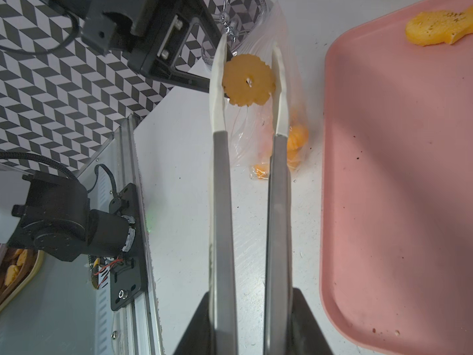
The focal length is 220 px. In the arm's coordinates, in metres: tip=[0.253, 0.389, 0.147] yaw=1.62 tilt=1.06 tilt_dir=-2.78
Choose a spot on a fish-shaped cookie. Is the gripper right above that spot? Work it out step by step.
Fish-shaped cookie: at (447, 27)
Where the gripper would land: (311, 308)
Gap right in the picture ~ 0.165 m
Gap up in the picture ~ 0.215 m
Picture right, in the arm's axes = (cos(yaw), sin(yaw)) = (cos(1.62), sin(1.62)) = (-0.049, 0.999)
Picture up, in the arm's axes = (-sin(yaw), cos(yaw)) = (-0.999, -0.049)
Move = gap right * picture right + gap up * picture up = 0.165 * (-0.049, 0.999) + 0.215 * (-0.999, -0.049) = (-0.223, 0.154) m
New position = tip + move = (0.253, 0.389) + (-0.223, 0.154) = (0.030, 0.543) m
Length of the move = sqrt((-0.223)**2 + 0.154**2) = 0.271 m
Lined up (within 0.02 m)? 0.271 >= 0.02, so no
